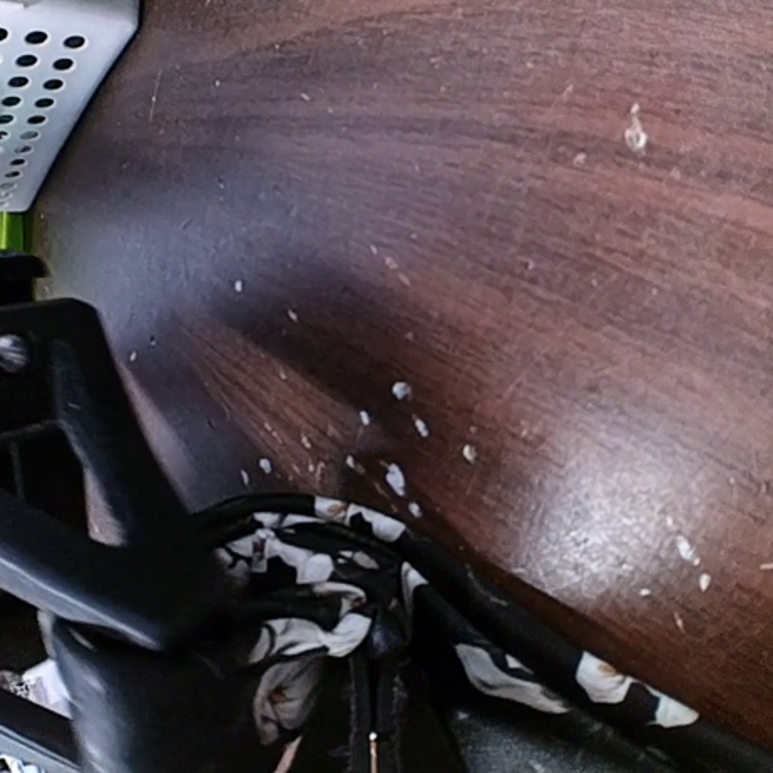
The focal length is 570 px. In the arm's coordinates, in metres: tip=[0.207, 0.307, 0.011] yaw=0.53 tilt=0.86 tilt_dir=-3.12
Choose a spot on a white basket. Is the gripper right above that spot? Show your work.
White basket: at (17, 49)
Spot straight below the gripper: (375, 672)
Gap right in the image ~ -0.142 m
Gap up in the image ~ 0.173 m
Image right, in the arm's axes = (cos(yaw), sin(yaw)) = (cos(0.53), sin(0.53)) = (0.863, 0.506)
Image up, in the arm's axes = (-sin(yaw), cos(yaw)) = (-0.506, 0.863)
Move = gap right * image right + gap up * image up = -0.142 * (0.863, 0.506) + 0.173 * (-0.506, 0.863) = (-0.210, 0.077) m
Target = tip + move = (0.207, 0.307) + (-0.210, 0.077) = (-0.003, 0.384) m
Distance to move = sqrt((-0.210)**2 + 0.077**2) = 0.224 m
Lined up (within 0.02 m)? 0.224 >= 0.02, so no
